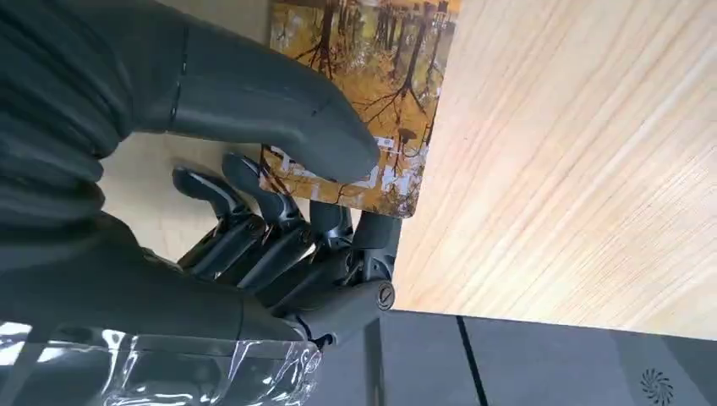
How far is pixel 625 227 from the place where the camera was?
0.553 feet

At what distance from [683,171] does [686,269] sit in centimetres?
7.8

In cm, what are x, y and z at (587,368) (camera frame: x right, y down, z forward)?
(110.5, 78.9, 175.4)

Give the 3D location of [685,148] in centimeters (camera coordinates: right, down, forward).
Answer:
(12.7, -2.2, 14.1)

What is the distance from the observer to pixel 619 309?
0.709 ft

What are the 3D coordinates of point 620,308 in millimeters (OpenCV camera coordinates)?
(155, 61, 215)

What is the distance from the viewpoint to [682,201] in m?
0.160

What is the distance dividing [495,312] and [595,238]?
6.7 cm

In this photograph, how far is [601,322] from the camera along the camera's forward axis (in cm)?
22.5

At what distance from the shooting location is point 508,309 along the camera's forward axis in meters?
0.207

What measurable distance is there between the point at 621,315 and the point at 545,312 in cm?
5.2

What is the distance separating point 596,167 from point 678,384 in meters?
1.226

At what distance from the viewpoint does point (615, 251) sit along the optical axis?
0.180 m

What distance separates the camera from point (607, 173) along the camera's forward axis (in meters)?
0.146

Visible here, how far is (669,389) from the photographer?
0.988 m

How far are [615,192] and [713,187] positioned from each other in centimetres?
4.3

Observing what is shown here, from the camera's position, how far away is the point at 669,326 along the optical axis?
233 millimetres
